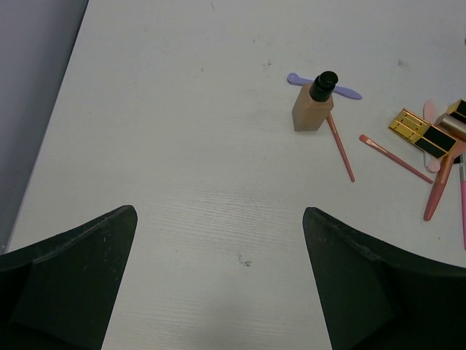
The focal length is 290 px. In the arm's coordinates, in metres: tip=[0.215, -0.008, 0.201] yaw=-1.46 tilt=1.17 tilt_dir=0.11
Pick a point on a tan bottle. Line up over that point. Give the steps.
Tan bottle: pixel (313, 107)
Going straight down, the gripper lands at: (224, 241)
Offset right in the image ~ 0.097 m
Offset up in the image ~ 0.140 m
Image right, in the arm's axes = (cos(yaw), sin(yaw)) = (cos(-1.46), sin(-1.46)) = (0.111, -0.994)
Image up, in the arm's axes = (-sin(yaw), cos(yaw)) = (0.994, 0.111)
Move = offset right * image right + offset up * image up = 0.097 * (0.111, -0.994) + 0.140 * (0.994, 0.111) = (0.150, -0.081) m
Goal = tip + move = (0.215, -0.008) + (0.150, -0.081) = (0.365, -0.089) m
Distance to move = sqrt(0.150**2 + (-0.081)**2) = 0.170 m
Lined up before moving (within 0.02 m)? 0.170 >= 0.02, so no
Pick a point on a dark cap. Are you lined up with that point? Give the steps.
Dark cap: pixel (322, 87)
Going straight down, the gripper lands at: (224, 241)
Offset right in the image ~ 0.100 m
Offset up in the image ~ 0.147 m
Image right, in the arm's axes = (cos(yaw), sin(yaw)) = (cos(-1.46), sin(-1.46)) = (0.111, -0.994)
Image up, in the arm's axes = (-sin(yaw), cos(yaw)) = (0.994, 0.111)
Move = offset right * image right + offset up * image up = 0.100 * (0.111, -0.994) + 0.147 * (0.994, 0.111) = (0.157, -0.083) m
Goal = tip + move = (0.215, -0.008) + (0.157, -0.083) = (0.372, -0.091) m
Distance to move = sqrt(0.157**2 + (-0.083)**2) = 0.178 m
Lined up (within 0.02 m)? 0.178 >= 0.02, so no
